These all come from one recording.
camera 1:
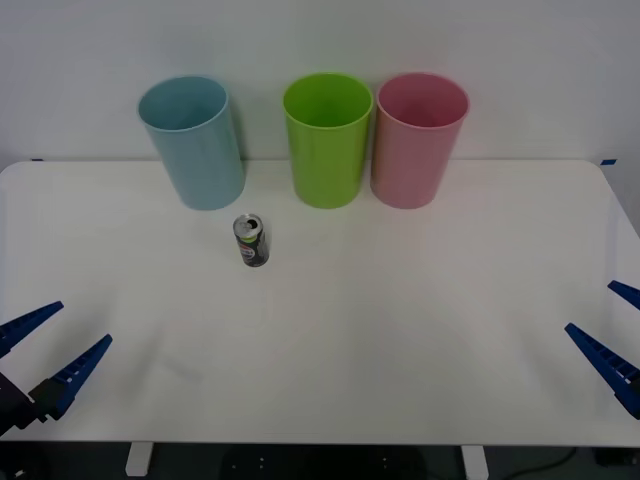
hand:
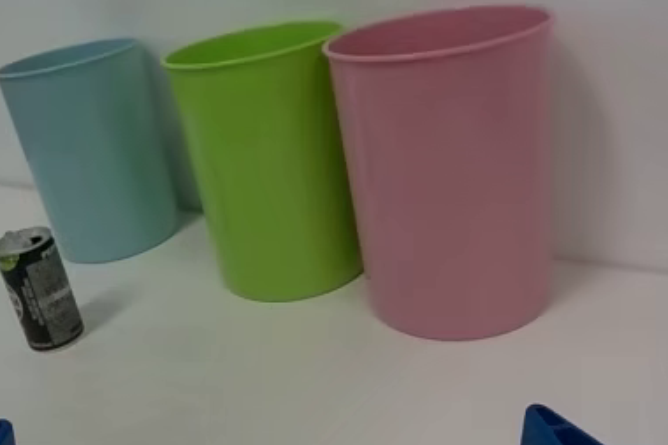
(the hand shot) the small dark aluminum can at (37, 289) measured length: 109 mm
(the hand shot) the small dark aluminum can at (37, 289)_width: 51 mm
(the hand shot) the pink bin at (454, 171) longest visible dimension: 248 mm
